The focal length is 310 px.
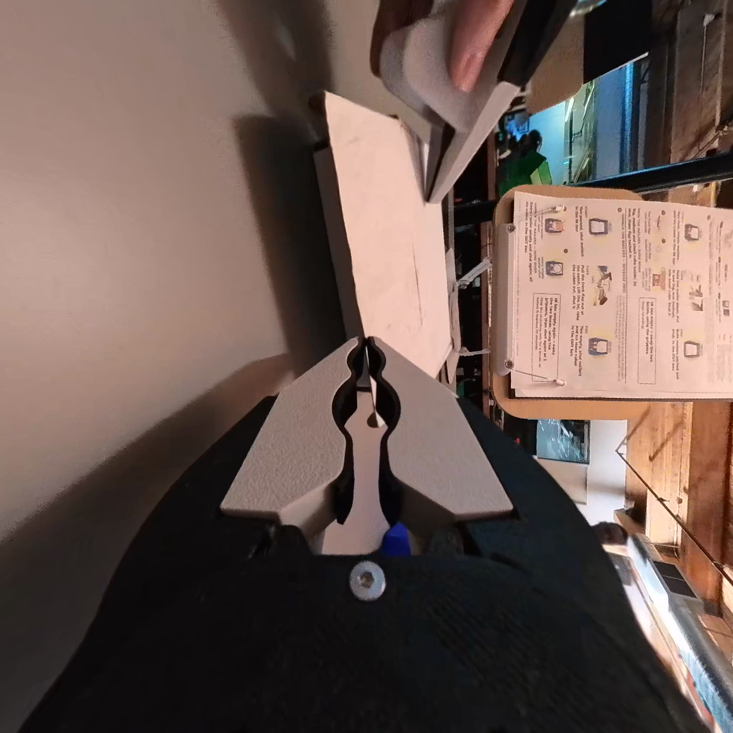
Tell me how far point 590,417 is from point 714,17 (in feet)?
24.73

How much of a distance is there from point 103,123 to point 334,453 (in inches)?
4.41

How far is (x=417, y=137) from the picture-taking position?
0.599ft

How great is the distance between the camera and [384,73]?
15.7 cm

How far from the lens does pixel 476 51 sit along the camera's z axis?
0.13 metres

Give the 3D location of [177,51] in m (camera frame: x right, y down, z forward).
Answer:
(-0.065, -0.108, 0.106)

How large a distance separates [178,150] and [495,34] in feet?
0.47

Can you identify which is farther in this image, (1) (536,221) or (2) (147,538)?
(1) (536,221)

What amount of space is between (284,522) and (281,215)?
144mm

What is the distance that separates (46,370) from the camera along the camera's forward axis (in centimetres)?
7.6

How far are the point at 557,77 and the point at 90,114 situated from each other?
2123 mm

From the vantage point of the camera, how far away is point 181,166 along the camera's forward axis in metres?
0.11

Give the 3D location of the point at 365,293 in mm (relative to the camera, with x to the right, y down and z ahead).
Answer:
(0, -35, 150)

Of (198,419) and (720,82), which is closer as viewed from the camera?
(198,419)

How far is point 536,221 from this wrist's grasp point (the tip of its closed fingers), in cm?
42.9

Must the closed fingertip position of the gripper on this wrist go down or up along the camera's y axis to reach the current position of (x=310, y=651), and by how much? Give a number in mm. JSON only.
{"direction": "down", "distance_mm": 54}

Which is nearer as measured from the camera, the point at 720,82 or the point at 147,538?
the point at 147,538

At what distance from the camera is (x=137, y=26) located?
3.72 inches

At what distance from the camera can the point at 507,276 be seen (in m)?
0.42

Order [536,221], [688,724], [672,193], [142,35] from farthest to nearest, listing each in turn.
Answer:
[672,193]
[536,221]
[142,35]
[688,724]

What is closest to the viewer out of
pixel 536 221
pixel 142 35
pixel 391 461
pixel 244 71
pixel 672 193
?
pixel 391 461

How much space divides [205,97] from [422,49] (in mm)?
96

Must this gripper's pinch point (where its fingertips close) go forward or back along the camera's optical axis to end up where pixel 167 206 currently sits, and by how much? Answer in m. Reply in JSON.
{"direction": "back", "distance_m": 0.050}

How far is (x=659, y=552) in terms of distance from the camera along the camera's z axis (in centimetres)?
495.0

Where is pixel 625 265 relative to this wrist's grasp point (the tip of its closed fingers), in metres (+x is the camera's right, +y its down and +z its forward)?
(0.380, -0.134, 0.299)

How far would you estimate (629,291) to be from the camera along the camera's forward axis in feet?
1.48

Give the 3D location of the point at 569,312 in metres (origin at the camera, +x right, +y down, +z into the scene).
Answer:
(0.293, -0.078, 0.444)
